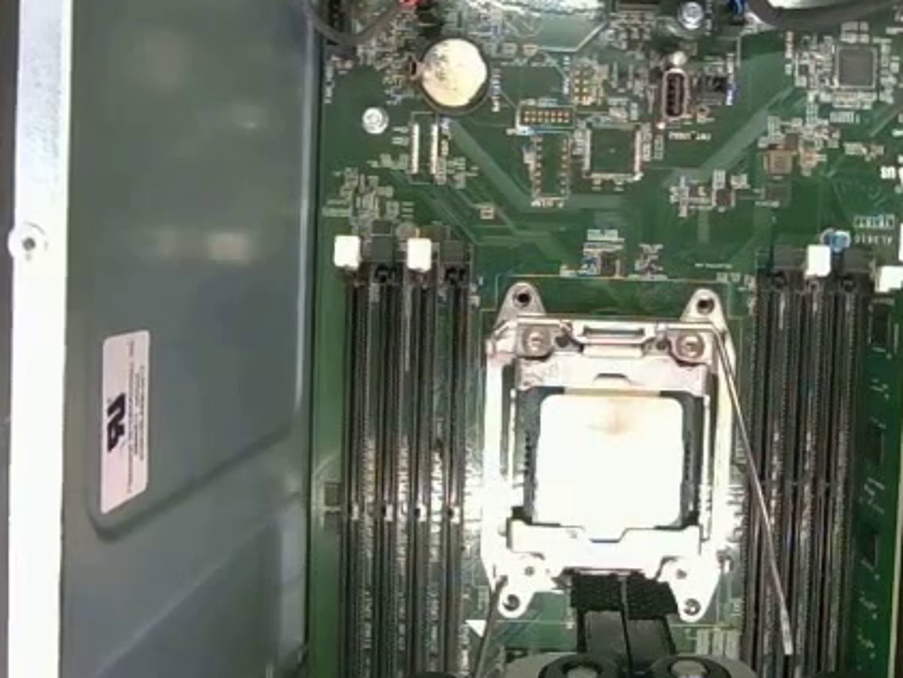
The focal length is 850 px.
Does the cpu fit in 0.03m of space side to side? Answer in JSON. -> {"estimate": false}
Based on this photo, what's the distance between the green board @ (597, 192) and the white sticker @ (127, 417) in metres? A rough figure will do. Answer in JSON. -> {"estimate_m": 0.15}
